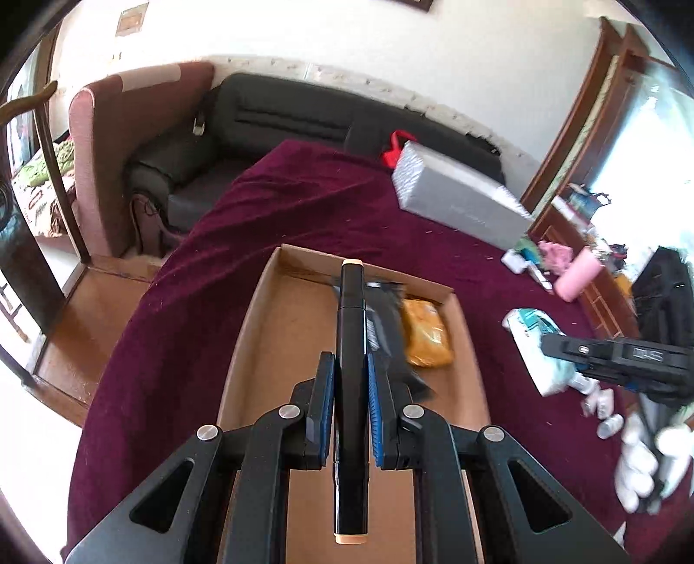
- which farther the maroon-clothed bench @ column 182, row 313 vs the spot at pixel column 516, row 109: The spot at pixel column 516, row 109
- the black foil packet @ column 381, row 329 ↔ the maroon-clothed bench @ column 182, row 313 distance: 17.1 centimetres
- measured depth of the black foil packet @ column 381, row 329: 21.8 centimetres
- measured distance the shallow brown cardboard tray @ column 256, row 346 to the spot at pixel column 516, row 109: 199.5 centimetres
